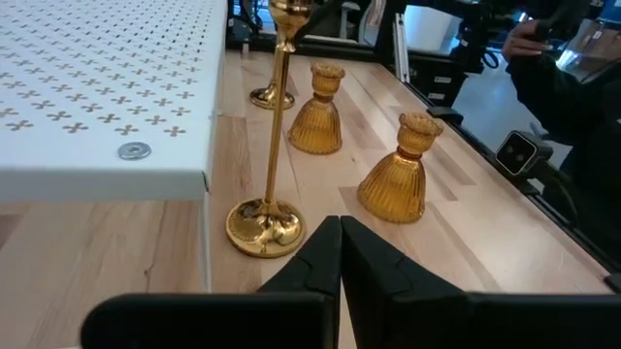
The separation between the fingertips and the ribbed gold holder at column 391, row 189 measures 212 mm.
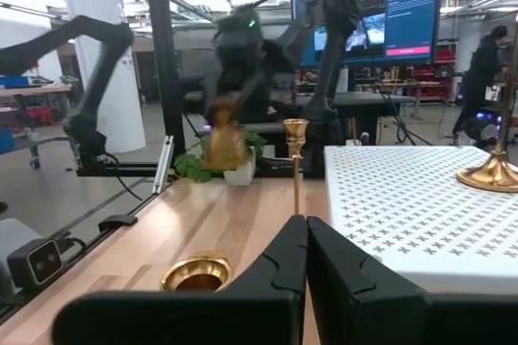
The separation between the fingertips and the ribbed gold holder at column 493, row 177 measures 280 mm.
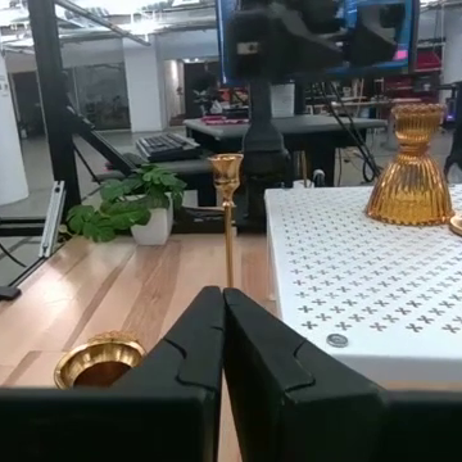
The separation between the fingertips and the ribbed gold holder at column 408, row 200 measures 284 mm.
